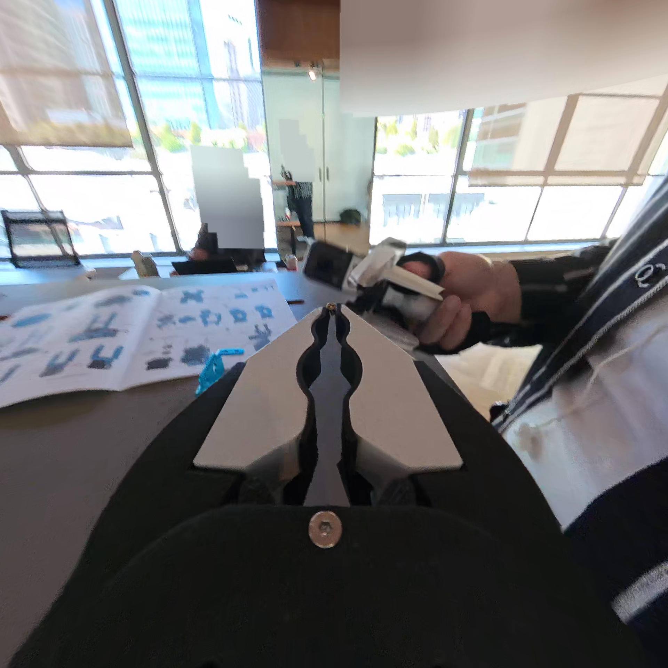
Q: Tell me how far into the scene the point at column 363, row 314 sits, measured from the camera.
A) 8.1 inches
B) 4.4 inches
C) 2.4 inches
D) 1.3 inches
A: A
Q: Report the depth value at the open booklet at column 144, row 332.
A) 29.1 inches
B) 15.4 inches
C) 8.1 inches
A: B
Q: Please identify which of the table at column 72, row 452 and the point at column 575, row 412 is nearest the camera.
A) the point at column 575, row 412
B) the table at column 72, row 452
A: A
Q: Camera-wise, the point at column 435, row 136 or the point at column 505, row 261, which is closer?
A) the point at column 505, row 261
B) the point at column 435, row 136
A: A
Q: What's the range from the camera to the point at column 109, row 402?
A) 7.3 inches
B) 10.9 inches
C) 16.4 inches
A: B
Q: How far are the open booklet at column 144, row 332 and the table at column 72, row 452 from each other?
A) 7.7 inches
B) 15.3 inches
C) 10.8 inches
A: A
